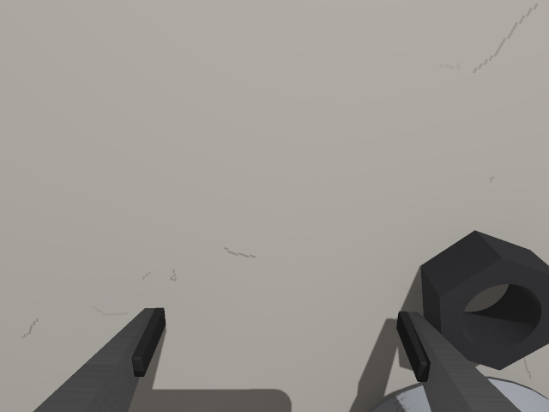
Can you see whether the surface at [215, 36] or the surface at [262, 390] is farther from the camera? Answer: the surface at [262, 390]
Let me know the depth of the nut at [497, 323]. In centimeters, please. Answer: ~10 cm
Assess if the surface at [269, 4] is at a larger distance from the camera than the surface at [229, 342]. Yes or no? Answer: no
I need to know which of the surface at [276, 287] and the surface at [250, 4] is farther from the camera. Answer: the surface at [276, 287]
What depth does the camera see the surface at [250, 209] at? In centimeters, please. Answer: ~10 cm
